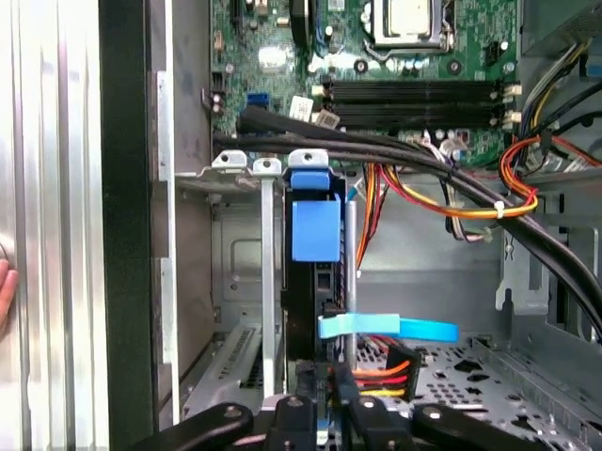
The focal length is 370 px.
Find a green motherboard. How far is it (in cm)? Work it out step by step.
Pixel: (258, 58)
Edge pixels: (212, 67), (514, 67)
Size in the image = 514 - 212 = 302 px
Actual size ≈ 24.5 cm
Distance from the camera = focal length · actual size / size in the image = 370 · 24.5 / 302 = 30.0 cm
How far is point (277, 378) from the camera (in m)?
0.172
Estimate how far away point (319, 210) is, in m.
0.164
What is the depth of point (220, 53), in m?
0.300
